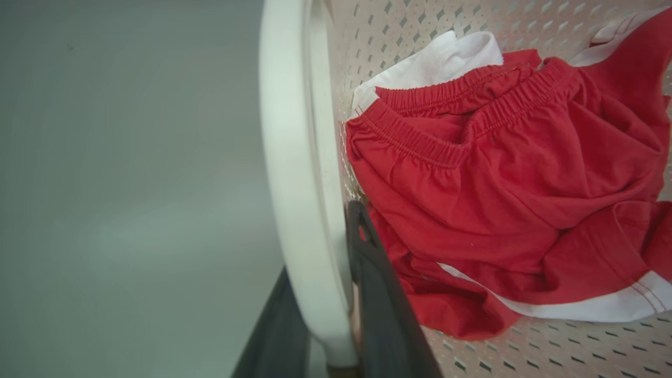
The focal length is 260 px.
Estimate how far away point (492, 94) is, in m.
0.159
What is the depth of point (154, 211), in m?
0.350
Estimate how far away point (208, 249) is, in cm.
32.6
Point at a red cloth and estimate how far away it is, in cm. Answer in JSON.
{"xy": [498, 174], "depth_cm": 15.5}
